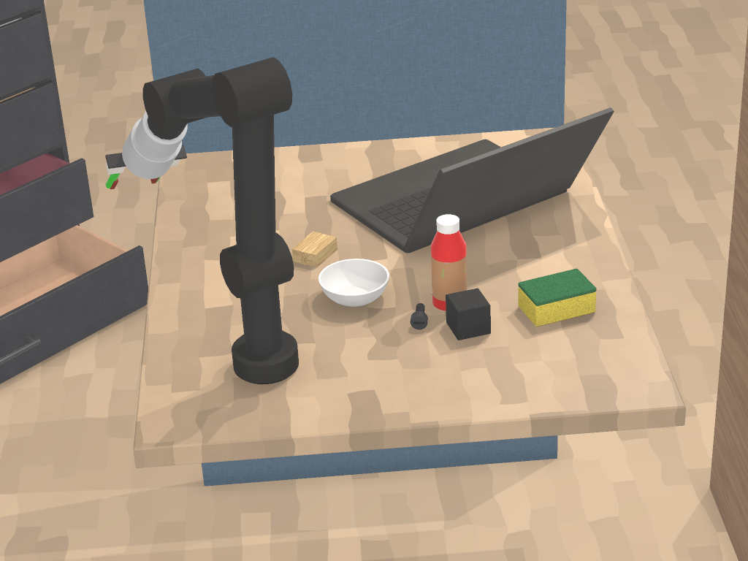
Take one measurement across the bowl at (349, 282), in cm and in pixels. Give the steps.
Real size: about 9.2 cm
Endpoints: (319, 282), (387, 282)
Size in pixels = 387 - 319 = 68 px
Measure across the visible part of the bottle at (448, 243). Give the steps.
Real size: about 10.7 cm
Endpoints: (448, 214), (448, 293)
Size in pixels = 293 - 214 = 79 px
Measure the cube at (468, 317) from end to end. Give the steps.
Real size: about 6.2 cm
Endpoints: (463, 290), (473, 337)
Size in pixels = sqrt((473 - 463)^2 + (337 - 290)^2) = 48 px
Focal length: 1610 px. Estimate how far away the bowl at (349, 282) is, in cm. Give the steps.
Distance = focal length * real size / size in pixels = 1610 * 9.2 / 68 = 217.8 cm
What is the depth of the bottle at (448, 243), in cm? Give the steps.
Distance = focal length * real size / size in pixels = 1610 * 10.7 / 79 = 218.1 cm
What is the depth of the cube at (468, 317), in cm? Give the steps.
Distance = focal length * real size / size in pixels = 1610 * 6.2 / 48 = 208.0 cm
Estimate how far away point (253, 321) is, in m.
2.00
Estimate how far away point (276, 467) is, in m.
3.10
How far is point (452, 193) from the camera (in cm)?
220.1
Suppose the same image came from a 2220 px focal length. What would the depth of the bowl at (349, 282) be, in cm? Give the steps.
Distance = focal length * real size / size in pixels = 2220 * 9.2 / 68 = 300.4 cm
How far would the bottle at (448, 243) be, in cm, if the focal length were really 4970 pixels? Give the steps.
Distance = focal length * real size / size in pixels = 4970 * 10.7 / 79 = 673.2 cm
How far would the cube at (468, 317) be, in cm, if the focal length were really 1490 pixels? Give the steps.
Distance = focal length * real size / size in pixels = 1490 * 6.2 / 48 = 192.5 cm
